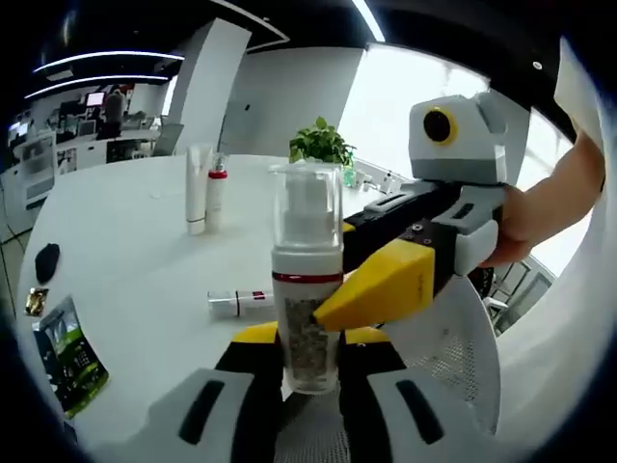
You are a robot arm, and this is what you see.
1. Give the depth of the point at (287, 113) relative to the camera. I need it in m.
approx. 2.626 m
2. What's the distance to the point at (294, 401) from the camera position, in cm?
approx. 16.8 cm
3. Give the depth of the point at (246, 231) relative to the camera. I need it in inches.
approx. 17.9 in
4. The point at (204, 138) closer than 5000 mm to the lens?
yes
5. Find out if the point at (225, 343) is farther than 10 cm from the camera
yes
